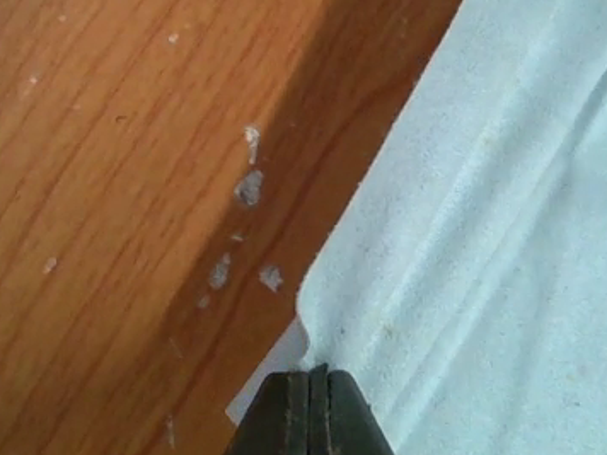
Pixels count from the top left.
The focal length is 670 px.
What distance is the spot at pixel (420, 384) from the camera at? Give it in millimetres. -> 119 mm
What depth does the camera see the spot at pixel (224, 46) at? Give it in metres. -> 0.125 m
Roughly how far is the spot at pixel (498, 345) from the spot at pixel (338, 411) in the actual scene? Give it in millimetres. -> 52 mm
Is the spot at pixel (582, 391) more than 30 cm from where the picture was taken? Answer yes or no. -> no
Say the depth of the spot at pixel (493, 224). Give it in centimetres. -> 12.2 cm
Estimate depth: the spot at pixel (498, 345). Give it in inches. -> 4.8 in
